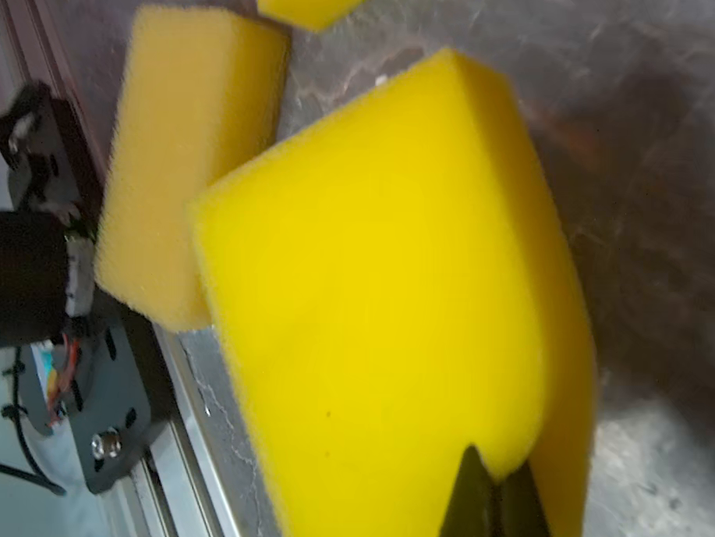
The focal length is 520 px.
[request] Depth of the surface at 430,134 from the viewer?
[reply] 9.0 cm
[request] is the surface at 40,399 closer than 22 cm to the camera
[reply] no
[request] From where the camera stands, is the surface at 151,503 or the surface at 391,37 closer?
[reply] the surface at 391,37
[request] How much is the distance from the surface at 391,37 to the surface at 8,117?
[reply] 27.0 cm
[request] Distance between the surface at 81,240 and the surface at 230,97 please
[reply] 13.1 cm
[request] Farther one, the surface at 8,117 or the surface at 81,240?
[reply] the surface at 8,117
